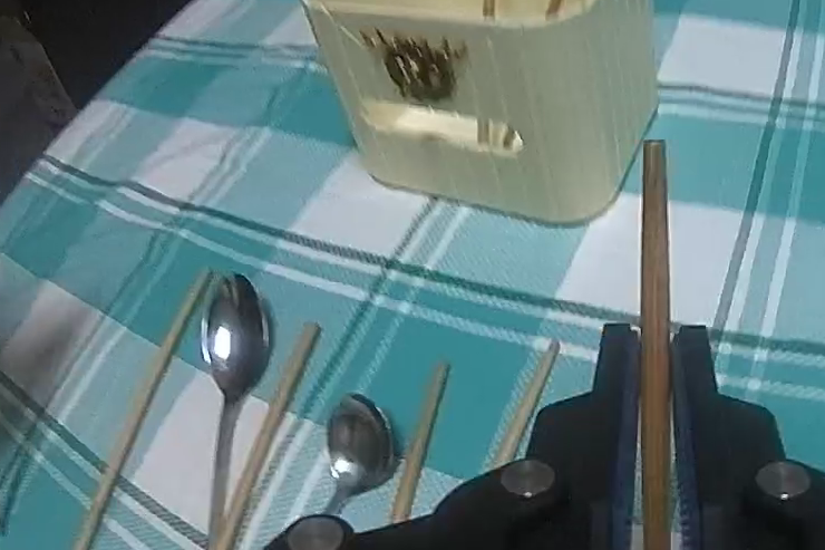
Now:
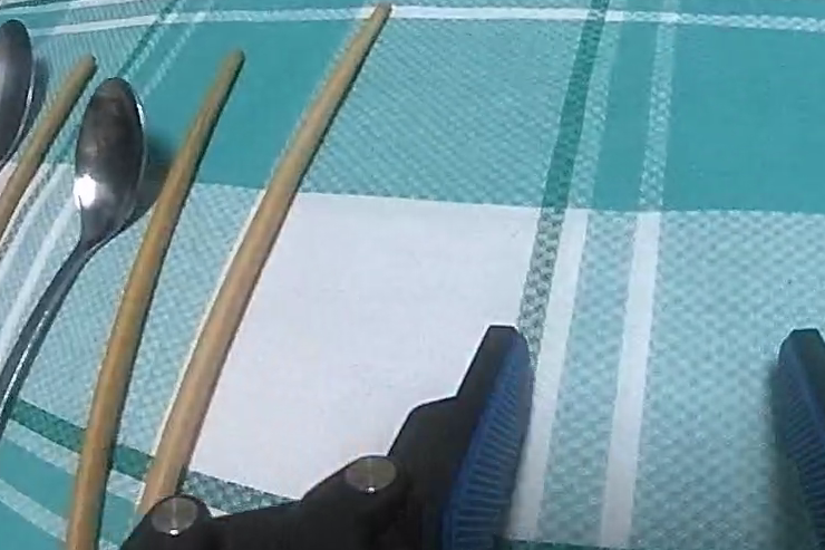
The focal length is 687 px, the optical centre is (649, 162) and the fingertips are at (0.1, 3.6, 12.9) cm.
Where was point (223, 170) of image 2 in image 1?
[444, 462]
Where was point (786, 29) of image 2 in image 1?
out of view
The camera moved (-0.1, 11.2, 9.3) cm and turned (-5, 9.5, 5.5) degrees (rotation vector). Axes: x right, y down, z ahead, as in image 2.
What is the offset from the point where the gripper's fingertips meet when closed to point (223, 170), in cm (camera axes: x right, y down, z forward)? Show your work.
Same point in image 1: (444, 462)
Lens distortion: too large to triangulate
Estimated depth ~ 16.4 cm
Right of the camera ~ -11.8 cm
Down from the camera ~ 0.2 cm
From the fingertips = (right, down, depth) - fingertips = (-11.8, 0.2, 16.4) - (0.1, 3.6, 12.9) = (-11.9, -3.4, 3.5) cm
Between the fingers? no
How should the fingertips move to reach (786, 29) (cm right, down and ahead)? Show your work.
Same point in image 1: out of view, so can't triangulate
Estimated depth ~ 20.1 cm
Right of the camera = (x - centre x) * depth / focal length = (786 - 649) * 20.1 / 687 = 4.0 cm
Down from the camera = (y - centre y) * depth / focal length = (29 - 162) * 20.1 / 687 = -3.9 cm
From the fingertips = (right, down, depth) - fingertips = (4.0, -3.9, 20.1) - (0.1, 3.6, 12.9) = (3.9, -7.5, 7.2) cm
Between the fingers? no
